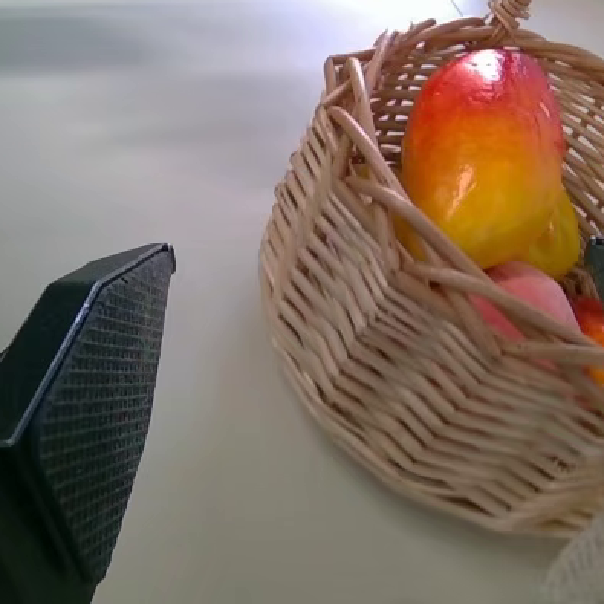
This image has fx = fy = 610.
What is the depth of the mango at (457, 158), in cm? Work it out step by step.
Real span ≈ 5.7 cm
Opposite edges: (401, 160), (561, 156)
Apparent span = √((561 - 401)² + (160 - 156)²) = 160 px
Distance = focal length × real span / apparent span = 610 × 5.7 / 160 = 21.7 cm
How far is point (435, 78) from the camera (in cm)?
23.4
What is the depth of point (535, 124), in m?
0.215
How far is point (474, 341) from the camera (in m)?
0.162
